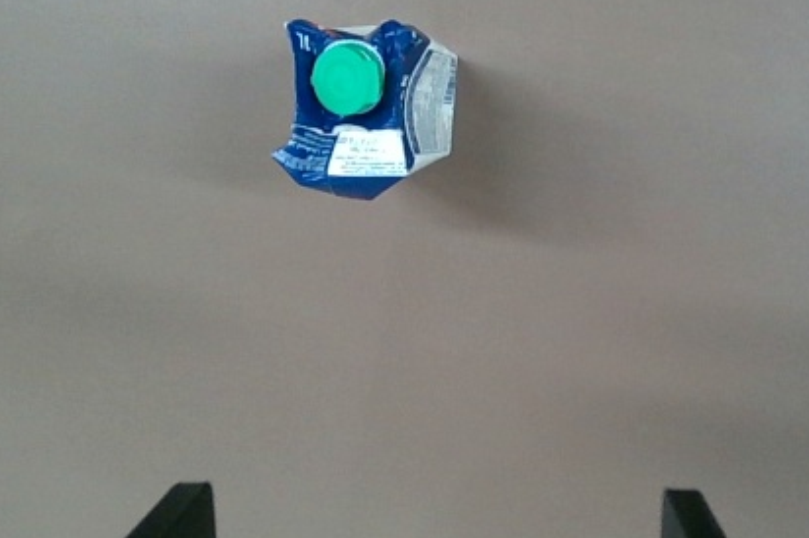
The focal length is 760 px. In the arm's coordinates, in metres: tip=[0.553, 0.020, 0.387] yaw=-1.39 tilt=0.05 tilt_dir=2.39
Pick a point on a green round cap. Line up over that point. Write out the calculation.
Green round cap: at (344, 75)
Going straight down, the gripper lands at: (499, 233)
Gap right in the image ≈ -0.062 m
Gap up in the image ≈ 0.102 m
Image right, in the arm's axes = (cos(yaw), sin(yaw)) = (cos(-1.39), sin(-1.39)) = (0.180, -0.984)
Image up, in the arm's axes = (-sin(yaw), cos(yaw)) = (0.984, 0.180)
Move = gap right × image right + gap up × image up = -0.062 × (0.180, -0.984) + 0.102 × (0.984, 0.180) = (0.089, 0.079) m
Target = tip + move = (0.553, 0.020) + (0.089, 0.079) = (0.642, 0.099) m
Distance to move = √(0.089² + 0.079²) = 0.119 m
Lined up before moving (within 0.02 m)? 0.119 ≥ 0.02, so no
